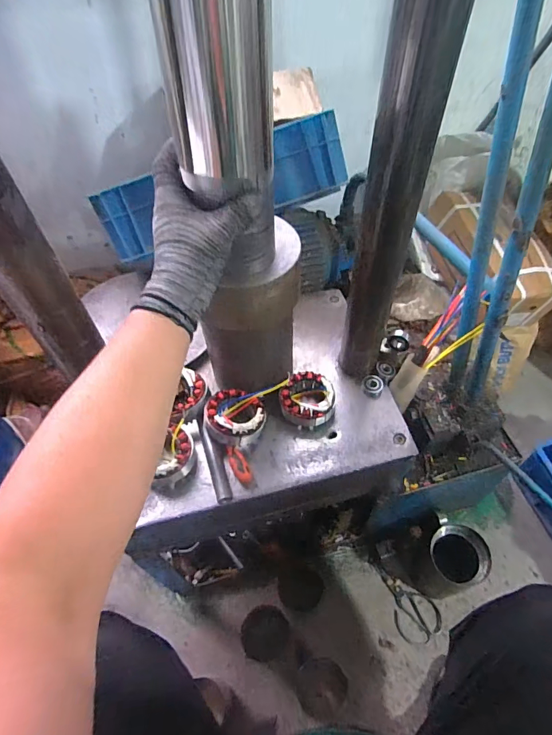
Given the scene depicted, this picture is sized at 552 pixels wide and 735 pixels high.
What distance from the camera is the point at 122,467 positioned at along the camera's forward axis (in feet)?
1.037

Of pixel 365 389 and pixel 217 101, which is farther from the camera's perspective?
pixel 365 389

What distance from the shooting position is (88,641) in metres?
0.267

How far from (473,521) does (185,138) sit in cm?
101.4

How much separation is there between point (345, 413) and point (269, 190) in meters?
0.356

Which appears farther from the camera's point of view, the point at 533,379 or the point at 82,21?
the point at 533,379

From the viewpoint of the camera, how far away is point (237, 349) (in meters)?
0.574

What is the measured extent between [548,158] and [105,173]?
87.3 centimetres

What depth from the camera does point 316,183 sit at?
75.0 centimetres

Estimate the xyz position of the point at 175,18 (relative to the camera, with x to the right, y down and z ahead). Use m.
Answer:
(-0.071, -0.251, 0.328)

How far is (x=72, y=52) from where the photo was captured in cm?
82.4

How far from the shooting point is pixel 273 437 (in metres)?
0.627

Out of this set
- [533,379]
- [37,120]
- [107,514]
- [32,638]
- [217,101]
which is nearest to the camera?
[32,638]

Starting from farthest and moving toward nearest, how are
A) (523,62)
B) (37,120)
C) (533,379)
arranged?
(533,379) > (37,120) > (523,62)

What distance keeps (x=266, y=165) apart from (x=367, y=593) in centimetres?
85.9

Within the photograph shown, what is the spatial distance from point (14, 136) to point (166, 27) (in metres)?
0.702

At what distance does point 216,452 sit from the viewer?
23.36 inches

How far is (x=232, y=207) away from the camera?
15.31 inches

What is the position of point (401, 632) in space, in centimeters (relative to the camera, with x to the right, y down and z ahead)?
(27.3, 57.7, 82.2)

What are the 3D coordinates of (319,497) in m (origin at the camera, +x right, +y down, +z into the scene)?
(0.102, 0.300, 0.900)

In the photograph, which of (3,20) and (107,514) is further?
(3,20)

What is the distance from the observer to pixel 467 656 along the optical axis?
474mm

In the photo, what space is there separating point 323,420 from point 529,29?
1.672 ft
